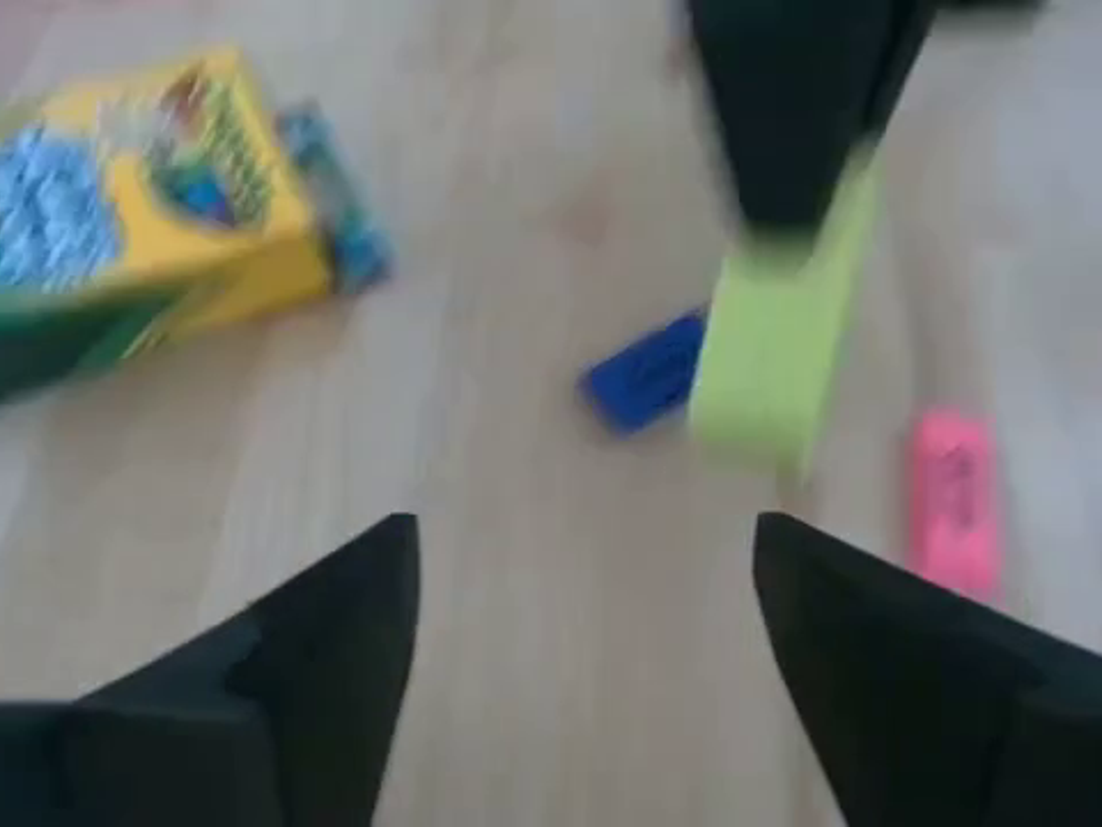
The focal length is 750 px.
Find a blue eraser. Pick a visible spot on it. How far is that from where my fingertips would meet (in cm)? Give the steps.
Where the fingertips would meet: pixel (593, 550), depth ≈ 11.0 cm
Blue eraser: pixel (646, 371), depth ≈ 20.6 cm
Forward = object depth - fingertip depth = 20.6 - 11.0 = 9.6 cm
Right of the fingertips ≈ 2.4 cm
Down from the fingertips ≈ -3.3 cm
Distance = sqrt(forward^2 + right^2 + down^2) = sqrt(9.6^2 + 2.4^2 + (-3.3)^2) = 10.4 cm
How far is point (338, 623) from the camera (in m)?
0.073
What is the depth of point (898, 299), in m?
0.236
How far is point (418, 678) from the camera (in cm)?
16.9
